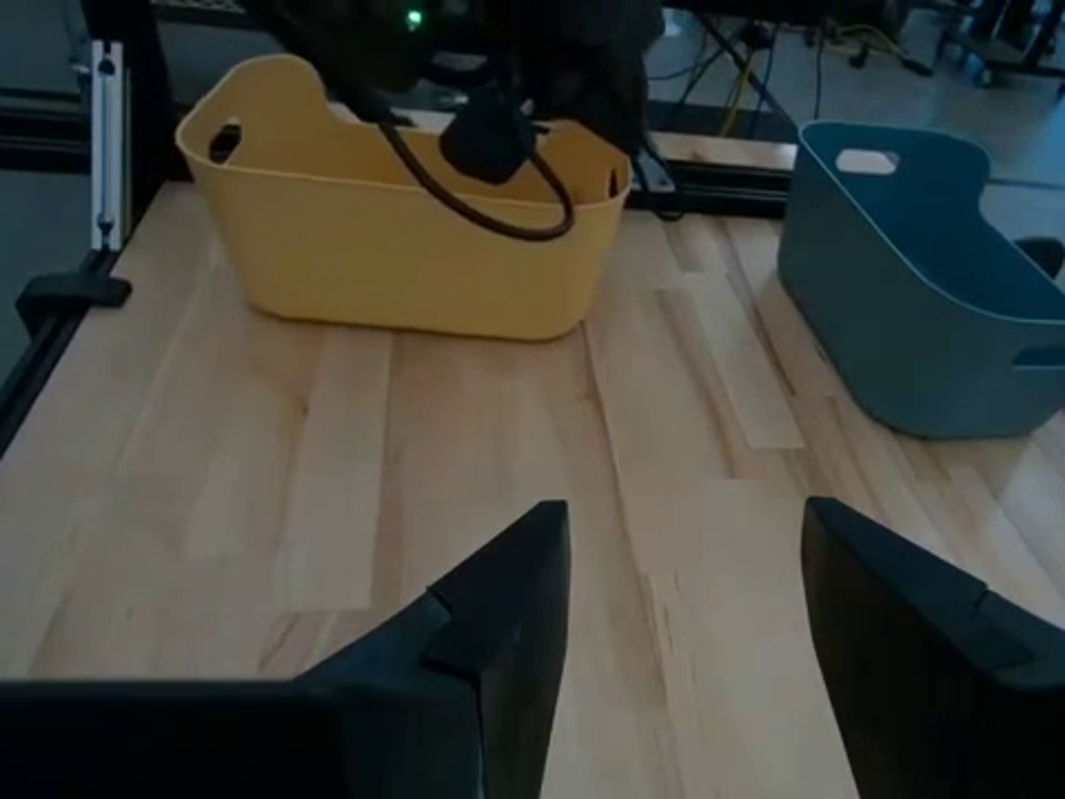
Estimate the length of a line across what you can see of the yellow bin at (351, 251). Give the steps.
True span ≈ 24.5 cm
Edges: (190, 163), (602, 262)
Span in the image = √((602 − 190)² + (262 − 163)²) = 424 px
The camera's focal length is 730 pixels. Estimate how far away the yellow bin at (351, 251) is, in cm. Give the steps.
Distance = focal length × true span / span in the image = 730 × 24.5 / 424 = 42.2 cm
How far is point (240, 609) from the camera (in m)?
0.342
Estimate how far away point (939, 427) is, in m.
0.492
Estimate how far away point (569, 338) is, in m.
0.529
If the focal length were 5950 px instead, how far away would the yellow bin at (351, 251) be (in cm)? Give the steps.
Distance = focal length × true span / span in the image = 5950 × 24.5 / 424 = 343.8 cm
